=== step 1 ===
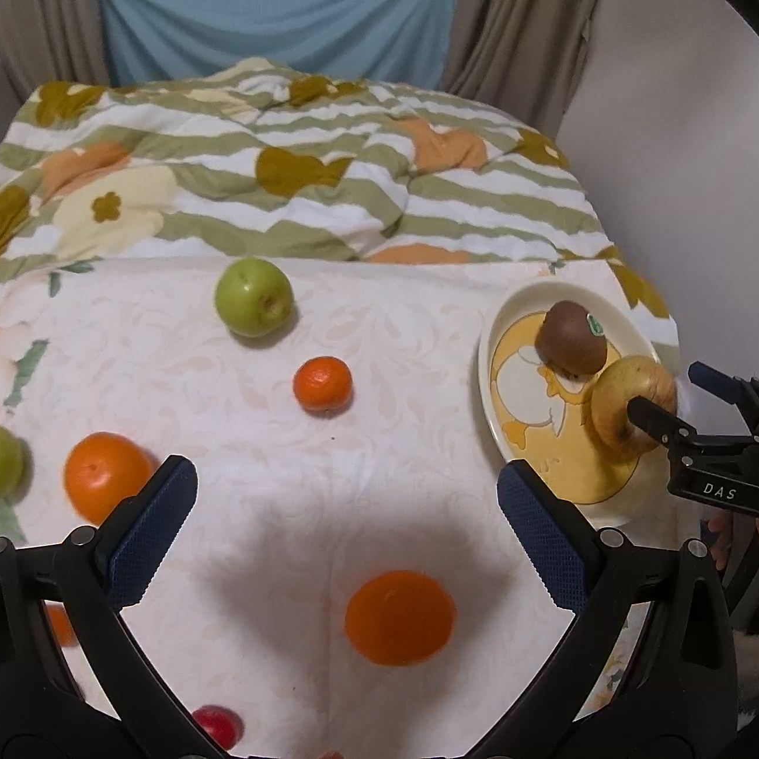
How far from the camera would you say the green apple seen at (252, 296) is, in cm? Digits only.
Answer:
21.6
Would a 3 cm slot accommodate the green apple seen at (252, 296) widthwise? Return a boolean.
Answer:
false
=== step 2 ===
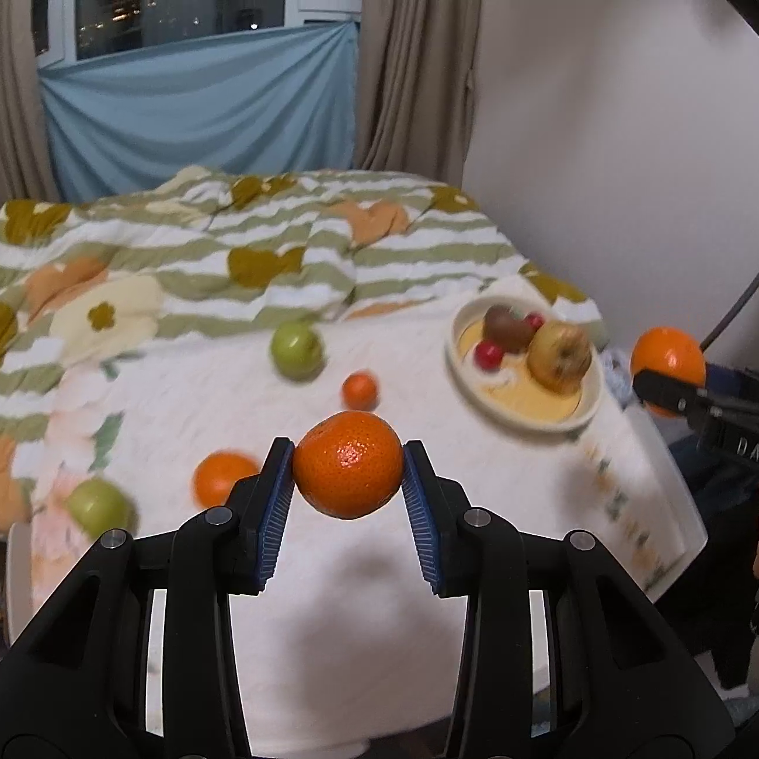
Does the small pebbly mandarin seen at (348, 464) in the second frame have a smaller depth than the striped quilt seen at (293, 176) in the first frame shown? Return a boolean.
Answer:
true
